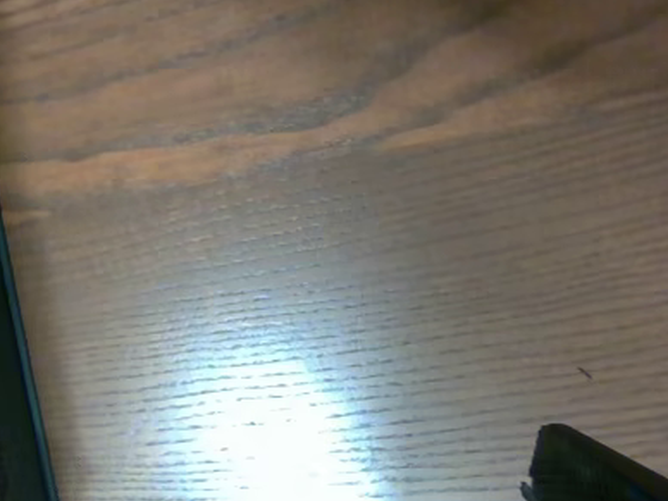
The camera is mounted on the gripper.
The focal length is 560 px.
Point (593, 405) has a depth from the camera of 223 mm.
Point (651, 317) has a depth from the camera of 216 mm.
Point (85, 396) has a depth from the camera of 241 mm.
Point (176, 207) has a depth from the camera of 222 mm.
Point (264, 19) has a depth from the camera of 207 mm.
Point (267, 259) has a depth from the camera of 223 mm.
